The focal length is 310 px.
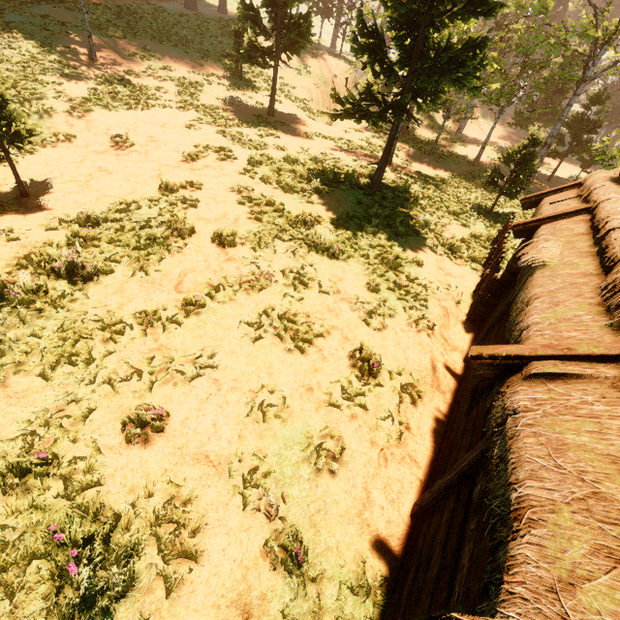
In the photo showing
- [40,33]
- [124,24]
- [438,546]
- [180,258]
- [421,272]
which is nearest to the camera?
[438,546]

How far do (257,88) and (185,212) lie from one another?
17240 mm

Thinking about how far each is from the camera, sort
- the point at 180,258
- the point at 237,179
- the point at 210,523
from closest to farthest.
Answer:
the point at 210,523 → the point at 180,258 → the point at 237,179

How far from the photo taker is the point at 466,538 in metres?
2.92

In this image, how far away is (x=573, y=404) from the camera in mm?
2080

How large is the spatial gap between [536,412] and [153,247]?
25.8 feet

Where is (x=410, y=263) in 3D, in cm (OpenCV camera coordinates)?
(314, -147, 971)

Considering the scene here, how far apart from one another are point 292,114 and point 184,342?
19888 mm

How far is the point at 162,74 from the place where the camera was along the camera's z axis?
1792 centimetres

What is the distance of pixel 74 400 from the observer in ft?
14.9

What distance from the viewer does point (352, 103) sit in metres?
10.4

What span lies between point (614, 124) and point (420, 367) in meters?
56.1

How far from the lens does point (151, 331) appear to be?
19.0 ft

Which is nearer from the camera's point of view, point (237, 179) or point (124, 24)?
point (237, 179)

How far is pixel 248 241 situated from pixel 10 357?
17.4ft

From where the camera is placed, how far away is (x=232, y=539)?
380 cm

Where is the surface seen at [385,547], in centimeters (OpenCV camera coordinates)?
(107, 339, 442)

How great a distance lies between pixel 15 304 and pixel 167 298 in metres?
2.47

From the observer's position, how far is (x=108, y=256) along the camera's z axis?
281 inches

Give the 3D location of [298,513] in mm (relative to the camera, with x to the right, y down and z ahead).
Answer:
(-153, 2798, 4254)

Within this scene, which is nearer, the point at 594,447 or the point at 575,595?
the point at 575,595

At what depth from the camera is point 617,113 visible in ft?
119

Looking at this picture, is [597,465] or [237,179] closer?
[597,465]
